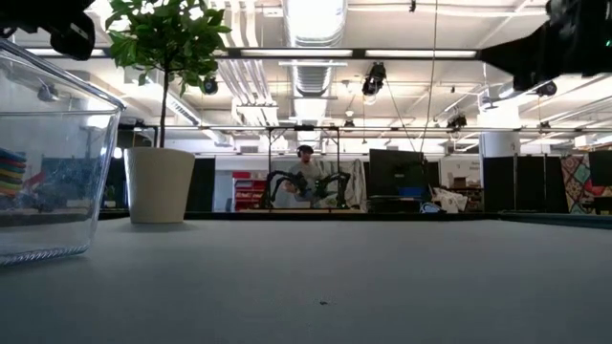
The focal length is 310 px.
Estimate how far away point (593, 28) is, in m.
0.326
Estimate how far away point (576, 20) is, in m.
0.383
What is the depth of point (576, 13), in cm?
38.8
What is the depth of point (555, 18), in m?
0.426
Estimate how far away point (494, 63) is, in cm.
43.5
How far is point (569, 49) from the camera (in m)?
0.387
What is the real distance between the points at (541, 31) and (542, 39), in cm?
1.1
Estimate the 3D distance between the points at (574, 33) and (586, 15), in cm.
2.9
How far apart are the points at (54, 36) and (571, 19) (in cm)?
66.1
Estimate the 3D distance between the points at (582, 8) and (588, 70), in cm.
11.5
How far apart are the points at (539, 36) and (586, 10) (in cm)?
7.0
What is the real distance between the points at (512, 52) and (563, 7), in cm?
8.2
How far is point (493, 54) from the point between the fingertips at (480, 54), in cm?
1.8
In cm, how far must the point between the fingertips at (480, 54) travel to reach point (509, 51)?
3.4
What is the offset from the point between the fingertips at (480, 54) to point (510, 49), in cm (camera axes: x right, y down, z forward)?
2.6, 0.1, -2.3
